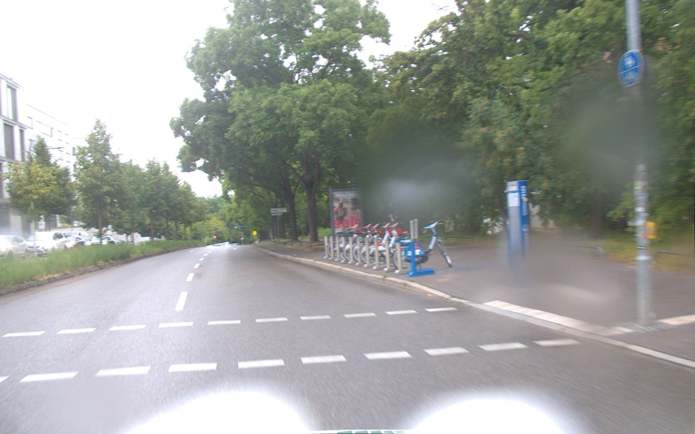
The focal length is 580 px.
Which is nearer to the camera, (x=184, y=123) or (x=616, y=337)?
(x=616, y=337)

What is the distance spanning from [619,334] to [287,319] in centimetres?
467

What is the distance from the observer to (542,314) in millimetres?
8344

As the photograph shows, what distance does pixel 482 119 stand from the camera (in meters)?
18.1

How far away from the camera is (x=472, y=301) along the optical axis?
997 centimetres

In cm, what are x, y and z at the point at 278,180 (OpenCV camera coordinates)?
(-524, -218, 4073)

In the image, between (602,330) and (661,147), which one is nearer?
(602,330)

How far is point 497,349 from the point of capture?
21.6 ft

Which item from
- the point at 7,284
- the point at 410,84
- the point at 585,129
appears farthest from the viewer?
the point at 410,84

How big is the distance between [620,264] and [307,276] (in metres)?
7.93

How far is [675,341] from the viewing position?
6426 mm

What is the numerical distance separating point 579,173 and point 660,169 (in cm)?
363

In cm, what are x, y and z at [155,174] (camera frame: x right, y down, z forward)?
(-1599, -297, 4720)

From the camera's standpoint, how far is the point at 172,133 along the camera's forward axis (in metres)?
29.8

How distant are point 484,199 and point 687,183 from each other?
907cm

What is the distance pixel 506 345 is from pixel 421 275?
6.43 m

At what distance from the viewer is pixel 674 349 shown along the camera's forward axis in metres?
6.20

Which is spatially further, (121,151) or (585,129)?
(121,151)

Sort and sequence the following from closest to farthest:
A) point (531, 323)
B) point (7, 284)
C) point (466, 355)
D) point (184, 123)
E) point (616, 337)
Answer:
point (466, 355)
point (616, 337)
point (531, 323)
point (7, 284)
point (184, 123)

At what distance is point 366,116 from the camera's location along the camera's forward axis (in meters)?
26.4

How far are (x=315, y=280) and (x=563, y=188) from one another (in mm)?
7744

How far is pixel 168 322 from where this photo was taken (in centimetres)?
896

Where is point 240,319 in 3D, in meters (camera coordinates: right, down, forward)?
(-1.74, 1.57, 9.09)
